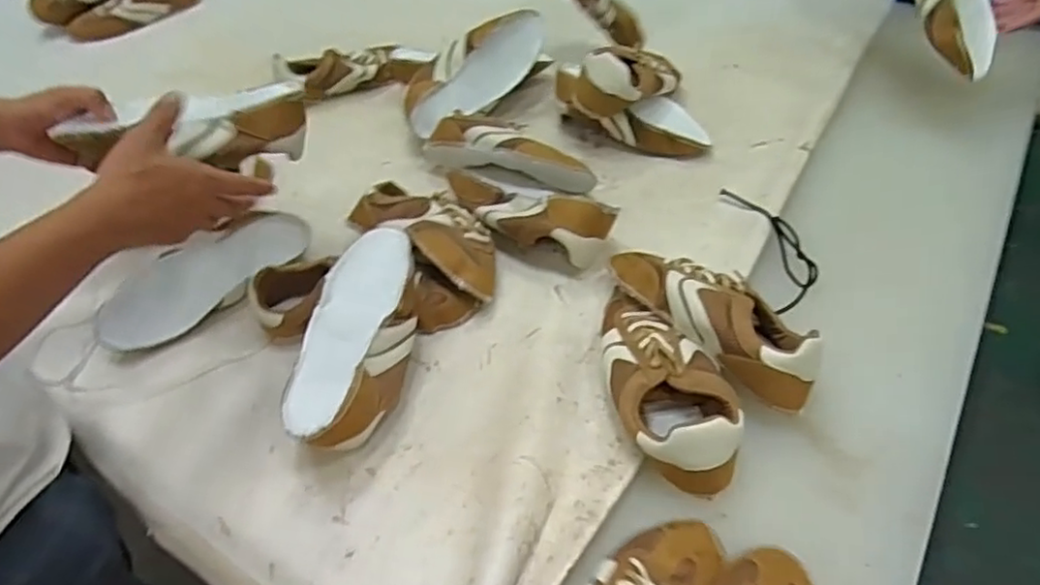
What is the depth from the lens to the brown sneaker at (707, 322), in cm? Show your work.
Opposite edges: (614, 254), (810, 393)
True size across the line of sight: about 23.9 cm
Size in the image = sqrt((810 - 614)^2 + (393 - 254)^2) = 240 px
Focal length: about 660 px
Depth = focal length * true size / size in the image = 660 * 23.9 / 240 = 65.7 cm
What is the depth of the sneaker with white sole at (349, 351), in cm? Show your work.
Opposite edges: (396, 228), (323, 449)
True size across the line of sight: about 23.7 cm
Size in the image = sqrt((396 - 323)^2 + (449 - 228)^2) = 233 px
Depth = focal length * true size / size in the image = 660 * 23.7 / 233 = 67.1 cm
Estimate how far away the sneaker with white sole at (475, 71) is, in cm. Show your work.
Opposite edges: (539, 14), (418, 138)
True size across the line of sight: about 25.3 cm
Size in the image = sqrt((539 - 418)^2 + (138 - 14)^2) = 173 px
Depth = focal length * true size / size in the image = 660 * 25.3 / 173 = 96.5 cm
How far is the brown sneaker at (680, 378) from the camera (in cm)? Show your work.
Opposite edges: (602, 325), (734, 467)
True size across the line of sight: about 18.2 cm
Size in the image = sqrt((734 - 602)^2 + (467 - 325)^2) = 194 px
Depth = focal length * true size / size in the image = 660 * 18.2 / 194 = 61.9 cm
